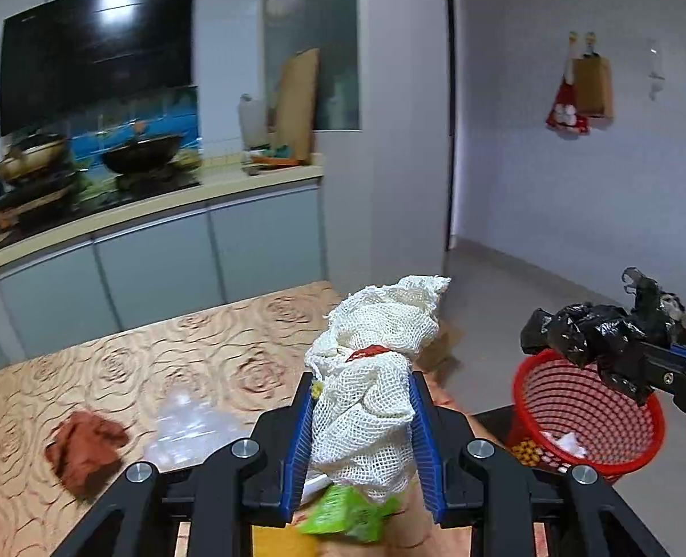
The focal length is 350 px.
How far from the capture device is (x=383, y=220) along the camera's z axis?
1.01 metres

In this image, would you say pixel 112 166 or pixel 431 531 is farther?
pixel 112 166

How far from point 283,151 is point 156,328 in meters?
0.88

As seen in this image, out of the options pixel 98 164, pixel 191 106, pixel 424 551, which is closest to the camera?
pixel 424 551

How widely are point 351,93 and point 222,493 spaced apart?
1011 millimetres

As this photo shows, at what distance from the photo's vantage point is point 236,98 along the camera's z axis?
1.38 m

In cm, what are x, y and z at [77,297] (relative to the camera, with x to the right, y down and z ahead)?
(-78.2, 4.4, 81.9)

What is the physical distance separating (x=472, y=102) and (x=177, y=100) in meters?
1.80

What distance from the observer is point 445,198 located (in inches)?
43.46

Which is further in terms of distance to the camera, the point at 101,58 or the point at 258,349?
the point at 101,58

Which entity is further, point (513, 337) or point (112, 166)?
point (513, 337)

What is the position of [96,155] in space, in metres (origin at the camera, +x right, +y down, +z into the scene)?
(-1.021, -0.523, 1.130)

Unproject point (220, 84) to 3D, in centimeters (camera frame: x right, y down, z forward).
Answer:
(-54.3, -85.6, 130.7)

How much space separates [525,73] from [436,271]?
1474 millimetres

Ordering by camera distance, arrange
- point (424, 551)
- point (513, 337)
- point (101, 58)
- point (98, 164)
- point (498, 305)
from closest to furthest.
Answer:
point (424, 551)
point (101, 58)
point (98, 164)
point (513, 337)
point (498, 305)

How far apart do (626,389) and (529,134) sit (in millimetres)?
2120

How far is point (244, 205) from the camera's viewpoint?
40.94 inches

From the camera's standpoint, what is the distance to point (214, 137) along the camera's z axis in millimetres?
1394

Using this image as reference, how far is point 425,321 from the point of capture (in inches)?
5.08

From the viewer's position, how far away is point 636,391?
4.75 inches

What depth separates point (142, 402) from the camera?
334mm

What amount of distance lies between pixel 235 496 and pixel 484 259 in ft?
8.17

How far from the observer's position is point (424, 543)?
7.72 inches
